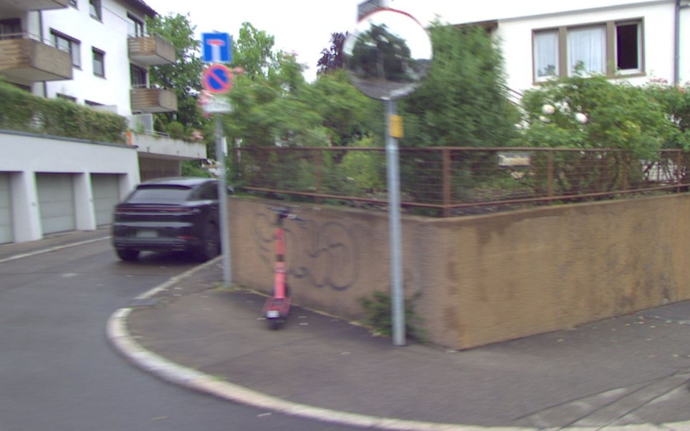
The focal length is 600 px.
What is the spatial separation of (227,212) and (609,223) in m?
5.23

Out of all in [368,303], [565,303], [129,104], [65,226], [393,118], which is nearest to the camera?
[393,118]

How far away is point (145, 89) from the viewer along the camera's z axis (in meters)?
31.3

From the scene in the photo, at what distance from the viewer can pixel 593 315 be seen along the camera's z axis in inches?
307

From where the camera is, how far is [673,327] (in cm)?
777

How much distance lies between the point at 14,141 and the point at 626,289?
15767mm

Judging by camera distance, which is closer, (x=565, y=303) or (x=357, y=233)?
(x=357, y=233)

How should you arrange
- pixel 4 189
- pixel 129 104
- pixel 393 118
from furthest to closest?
pixel 129 104
pixel 4 189
pixel 393 118

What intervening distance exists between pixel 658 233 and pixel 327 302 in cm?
519

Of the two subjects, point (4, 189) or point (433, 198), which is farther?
point (4, 189)

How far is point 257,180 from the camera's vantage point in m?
9.14

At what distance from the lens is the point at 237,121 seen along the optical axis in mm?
8255

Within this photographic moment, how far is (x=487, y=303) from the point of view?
242 inches

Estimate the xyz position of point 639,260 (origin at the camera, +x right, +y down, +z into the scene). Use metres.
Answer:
(4.12, 0.60, 8.67)

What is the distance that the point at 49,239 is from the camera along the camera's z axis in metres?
17.0

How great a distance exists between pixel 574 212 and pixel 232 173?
4.71 m

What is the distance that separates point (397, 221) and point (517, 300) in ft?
5.10

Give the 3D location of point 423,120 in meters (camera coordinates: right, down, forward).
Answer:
(0.88, -1.03, 6.79)

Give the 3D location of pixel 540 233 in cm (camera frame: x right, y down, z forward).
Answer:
(218, 20, 685)

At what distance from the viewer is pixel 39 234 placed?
17240mm

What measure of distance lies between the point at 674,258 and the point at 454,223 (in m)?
5.57

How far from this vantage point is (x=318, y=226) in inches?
290

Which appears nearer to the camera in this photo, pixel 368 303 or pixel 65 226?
pixel 368 303
